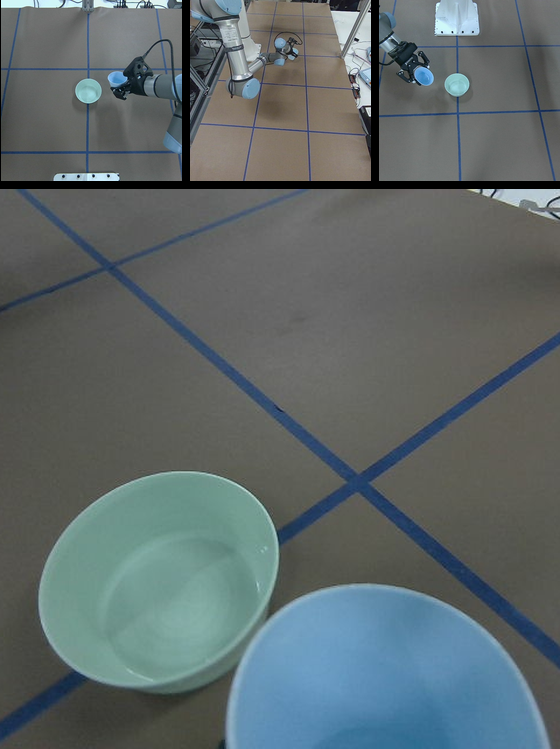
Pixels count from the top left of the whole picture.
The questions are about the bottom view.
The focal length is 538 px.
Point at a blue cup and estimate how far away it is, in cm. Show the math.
Position in the image: (385, 668)
Opposite edges: (238, 667), (517, 667)
Size in pixels = 517 − 238 = 279 px
True size ≈ 8.6 cm
Distance from the camera = focal length × true size / size in pixels = 538 × 8.6 / 279 = 16.6 cm
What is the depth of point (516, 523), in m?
0.329
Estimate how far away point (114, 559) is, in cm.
31.4
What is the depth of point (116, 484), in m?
0.371
